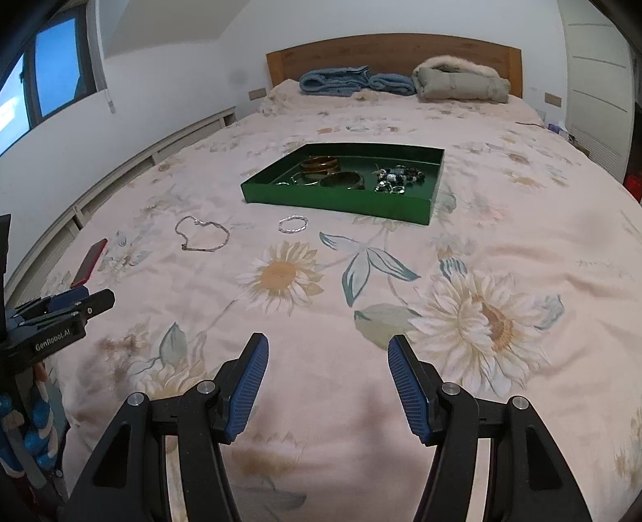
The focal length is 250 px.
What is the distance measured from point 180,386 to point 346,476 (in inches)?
6.07

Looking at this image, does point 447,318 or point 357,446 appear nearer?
point 357,446

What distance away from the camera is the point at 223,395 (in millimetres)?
71

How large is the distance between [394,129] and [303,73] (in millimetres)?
1388

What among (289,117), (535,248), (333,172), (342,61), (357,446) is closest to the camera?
(357,446)

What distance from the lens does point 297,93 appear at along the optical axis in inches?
52.14

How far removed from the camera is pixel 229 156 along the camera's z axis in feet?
2.32

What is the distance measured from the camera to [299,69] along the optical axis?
148.6 cm

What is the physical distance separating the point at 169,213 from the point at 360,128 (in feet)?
1.90

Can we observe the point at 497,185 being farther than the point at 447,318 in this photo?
Yes

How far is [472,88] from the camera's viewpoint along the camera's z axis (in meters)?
0.89

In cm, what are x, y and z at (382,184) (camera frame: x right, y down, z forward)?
(9.5, -11.9, 37.1)

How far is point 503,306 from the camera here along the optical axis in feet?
0.58

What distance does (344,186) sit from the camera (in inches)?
15.33

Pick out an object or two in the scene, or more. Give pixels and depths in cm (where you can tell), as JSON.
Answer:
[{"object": "red phone", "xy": [88, 263]}, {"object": "silver chain necklace", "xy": [202, 233]}, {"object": "green tray", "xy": [335, 201], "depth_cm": 32.6}, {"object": "small silver bracelet", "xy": [293, 225]}]

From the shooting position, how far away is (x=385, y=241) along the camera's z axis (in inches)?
10.55

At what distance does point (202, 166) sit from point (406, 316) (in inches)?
30.07

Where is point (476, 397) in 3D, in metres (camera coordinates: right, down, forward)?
(0.107, 0.092, 0.130)
